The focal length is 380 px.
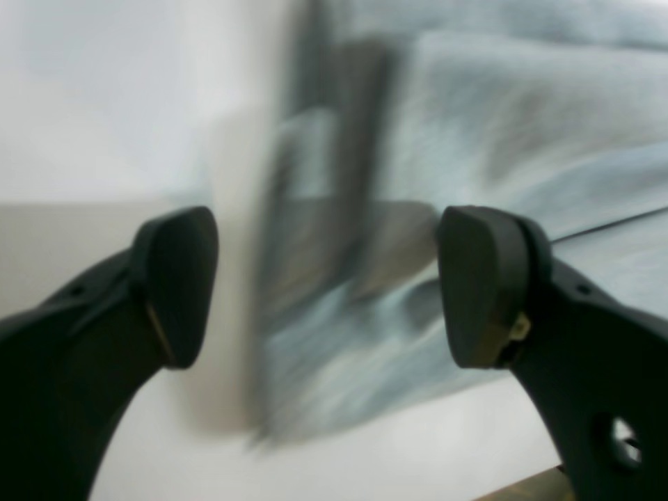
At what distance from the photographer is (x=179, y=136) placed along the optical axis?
111 mm

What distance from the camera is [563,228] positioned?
13.4 centimetres

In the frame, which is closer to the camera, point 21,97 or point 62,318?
point 62,318

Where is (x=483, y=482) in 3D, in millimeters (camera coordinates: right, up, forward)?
(75, -115, 185)

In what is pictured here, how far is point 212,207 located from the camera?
11.8cm

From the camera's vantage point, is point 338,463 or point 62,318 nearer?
point 62,318

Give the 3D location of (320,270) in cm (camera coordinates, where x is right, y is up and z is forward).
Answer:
(-0.4, -0.6, 11.9)

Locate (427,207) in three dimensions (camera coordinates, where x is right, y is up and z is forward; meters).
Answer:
(0.028, 0.013, 0.114)

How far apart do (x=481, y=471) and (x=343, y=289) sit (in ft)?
0.439

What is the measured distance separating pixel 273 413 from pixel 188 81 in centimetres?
11.6

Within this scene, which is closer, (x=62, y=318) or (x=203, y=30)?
(x=62, y=318)

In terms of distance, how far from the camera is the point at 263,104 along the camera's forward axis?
114 mm

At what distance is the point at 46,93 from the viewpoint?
0.100 meters

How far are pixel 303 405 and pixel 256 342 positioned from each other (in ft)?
0.107

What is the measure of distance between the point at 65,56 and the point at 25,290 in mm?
66

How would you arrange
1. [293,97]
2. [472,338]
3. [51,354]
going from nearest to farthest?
[51,354], [472,338], [293,97]

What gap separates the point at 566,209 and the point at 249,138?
4.37 inches

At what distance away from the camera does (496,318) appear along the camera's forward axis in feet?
0.244

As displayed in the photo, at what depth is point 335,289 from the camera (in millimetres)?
120

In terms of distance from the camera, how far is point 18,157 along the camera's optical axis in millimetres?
101

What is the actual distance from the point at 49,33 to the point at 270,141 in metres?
0.061

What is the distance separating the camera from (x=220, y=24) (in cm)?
10.6

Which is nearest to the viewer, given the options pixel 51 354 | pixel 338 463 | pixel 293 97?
pixel 51 354
